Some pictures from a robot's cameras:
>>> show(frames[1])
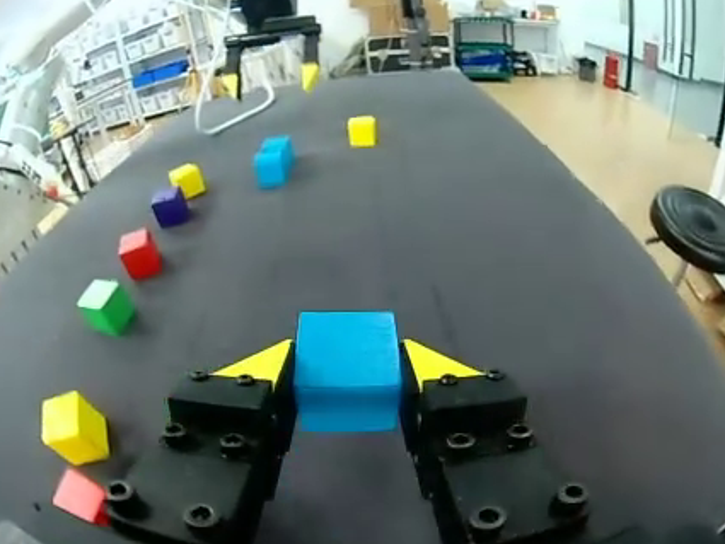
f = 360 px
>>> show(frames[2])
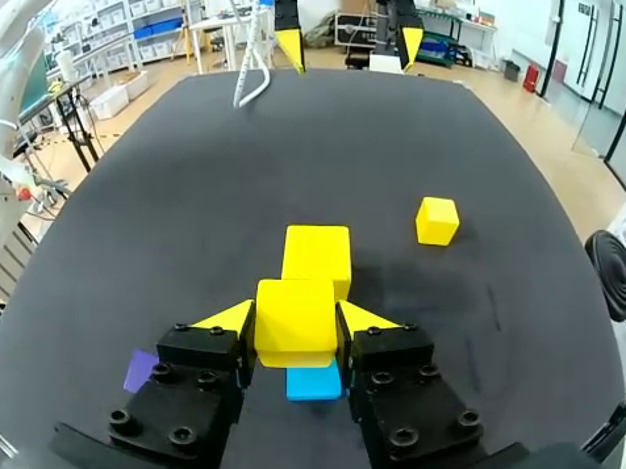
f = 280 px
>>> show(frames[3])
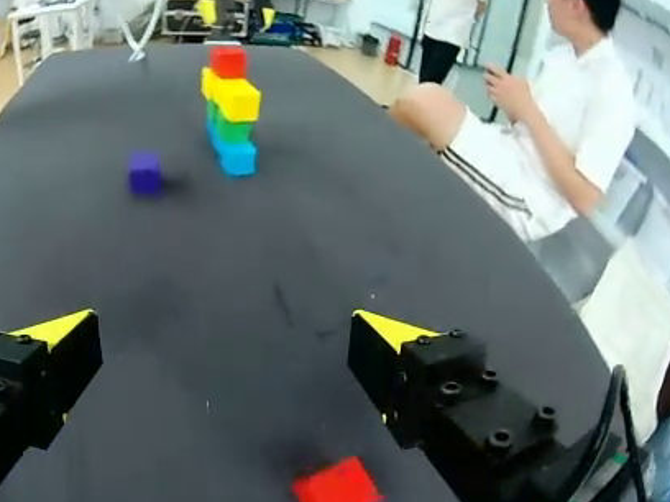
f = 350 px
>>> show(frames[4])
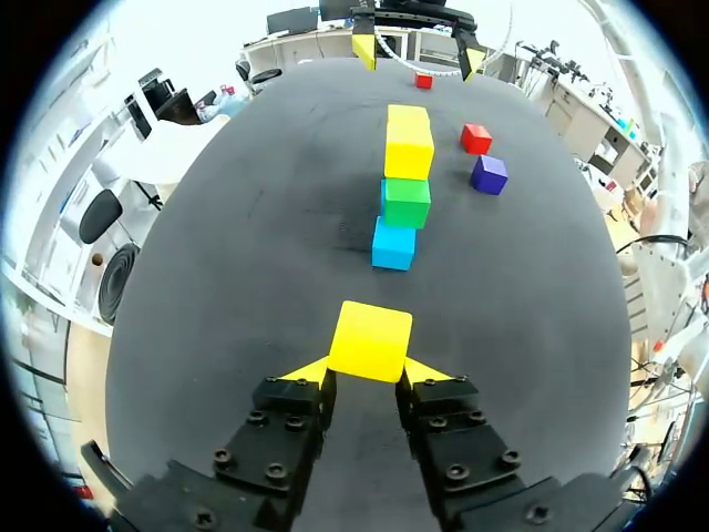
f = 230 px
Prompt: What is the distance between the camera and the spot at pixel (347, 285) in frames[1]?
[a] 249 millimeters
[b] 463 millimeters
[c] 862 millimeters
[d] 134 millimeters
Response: a

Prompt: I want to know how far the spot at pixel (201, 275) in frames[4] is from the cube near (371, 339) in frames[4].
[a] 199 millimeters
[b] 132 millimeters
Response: a

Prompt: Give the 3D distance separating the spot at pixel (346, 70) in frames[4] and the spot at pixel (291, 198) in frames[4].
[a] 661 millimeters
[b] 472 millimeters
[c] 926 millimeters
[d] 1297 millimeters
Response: b

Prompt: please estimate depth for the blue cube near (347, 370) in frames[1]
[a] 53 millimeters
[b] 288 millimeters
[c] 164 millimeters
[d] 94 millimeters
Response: d

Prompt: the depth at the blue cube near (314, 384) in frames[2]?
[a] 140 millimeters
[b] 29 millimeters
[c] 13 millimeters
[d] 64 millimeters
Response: a

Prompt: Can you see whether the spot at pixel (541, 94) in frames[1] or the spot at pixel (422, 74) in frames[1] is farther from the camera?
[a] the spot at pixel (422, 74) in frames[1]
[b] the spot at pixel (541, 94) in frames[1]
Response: b

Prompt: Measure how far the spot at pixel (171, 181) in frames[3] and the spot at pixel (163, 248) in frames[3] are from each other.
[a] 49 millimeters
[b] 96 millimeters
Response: b

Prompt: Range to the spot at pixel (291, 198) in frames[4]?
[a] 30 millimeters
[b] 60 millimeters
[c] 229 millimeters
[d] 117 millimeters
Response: c

